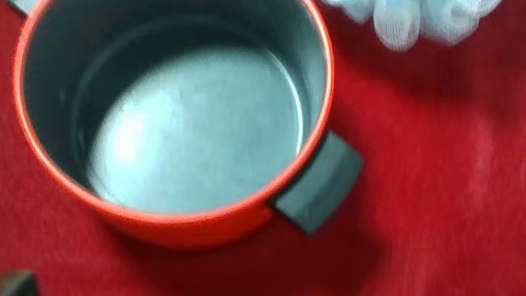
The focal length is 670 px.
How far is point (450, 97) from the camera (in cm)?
37.7
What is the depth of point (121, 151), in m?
0.359
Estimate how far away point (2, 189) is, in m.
0.353
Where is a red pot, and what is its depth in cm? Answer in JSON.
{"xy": [176, 86], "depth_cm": 37.3}
